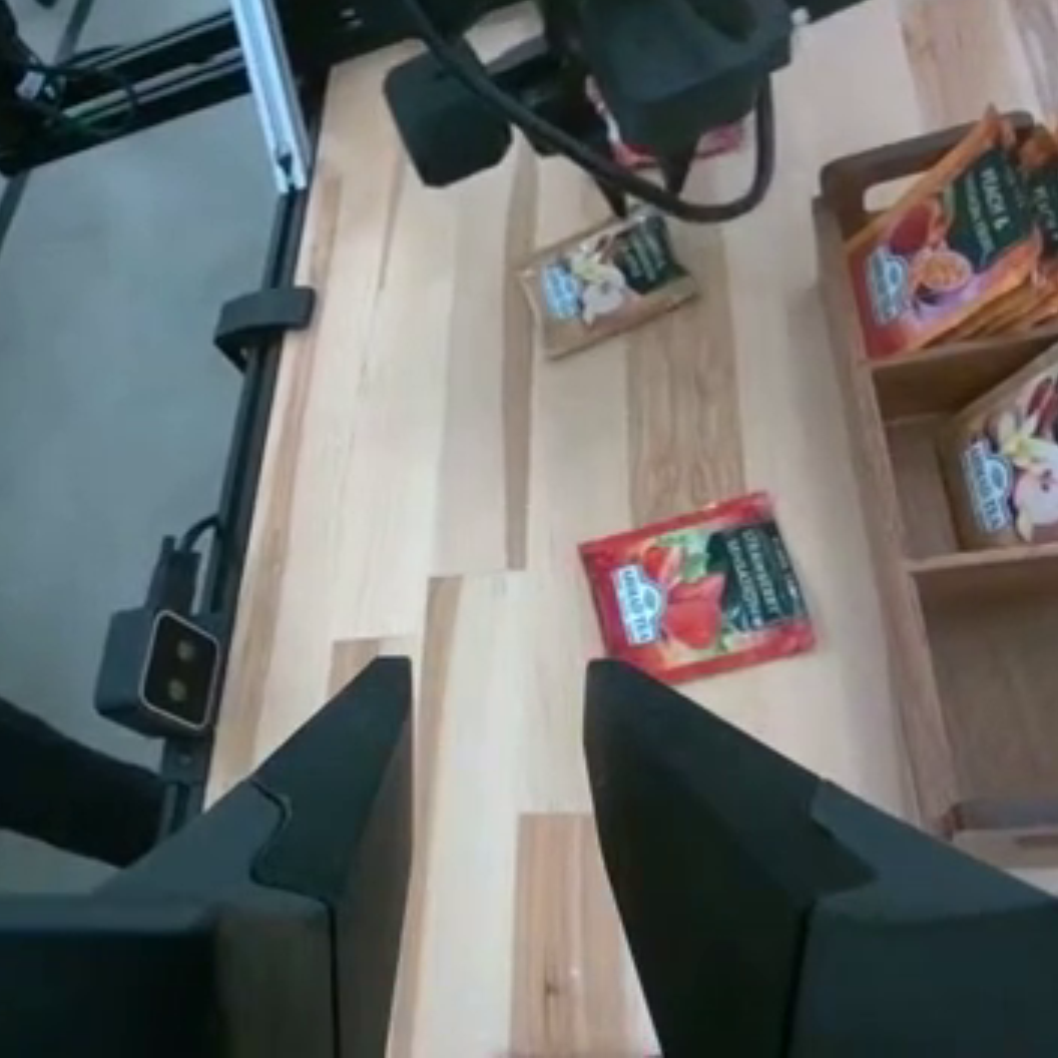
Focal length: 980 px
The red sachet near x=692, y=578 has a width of 2.9 inches.
